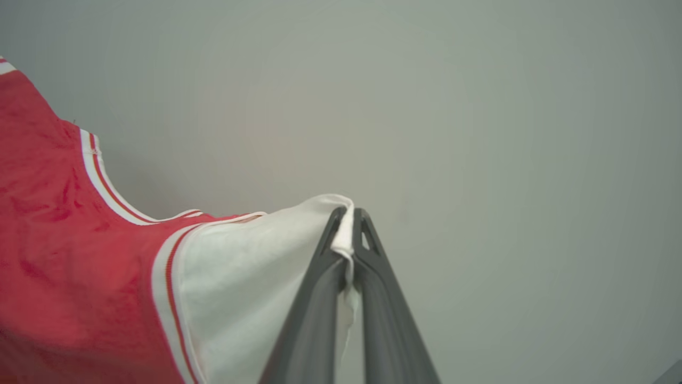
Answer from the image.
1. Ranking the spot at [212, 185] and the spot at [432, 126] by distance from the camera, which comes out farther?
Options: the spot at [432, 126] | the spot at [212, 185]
the spot at [212, 185]
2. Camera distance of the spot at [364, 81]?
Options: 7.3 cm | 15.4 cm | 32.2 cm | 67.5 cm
32.2 cm
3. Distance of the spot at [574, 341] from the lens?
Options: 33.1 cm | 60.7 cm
33.1 cm
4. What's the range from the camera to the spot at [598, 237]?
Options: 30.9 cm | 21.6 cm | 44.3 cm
30.9 cm
